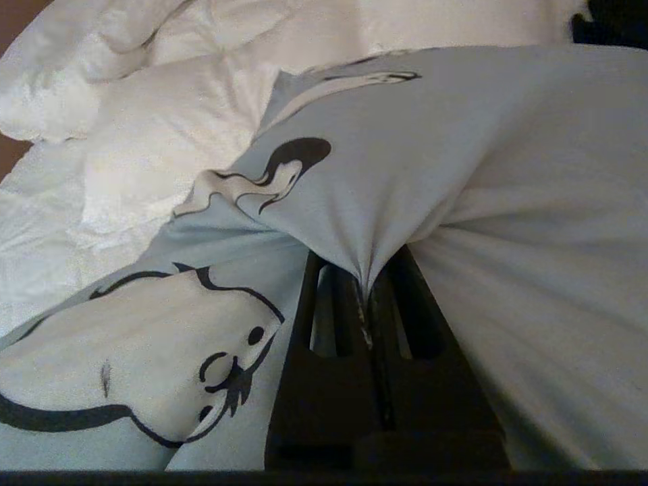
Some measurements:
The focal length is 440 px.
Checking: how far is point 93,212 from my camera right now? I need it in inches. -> The camera is 40.2 in from point 93,212.
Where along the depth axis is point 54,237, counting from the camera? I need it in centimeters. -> The depth is 108.3 cm.
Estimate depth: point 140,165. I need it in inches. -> 36.9 in or so.
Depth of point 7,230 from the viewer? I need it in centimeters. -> It's about 116.3 cm away.
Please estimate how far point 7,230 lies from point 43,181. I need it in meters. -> roughly 0.184 m
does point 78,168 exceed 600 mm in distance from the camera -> Yes.
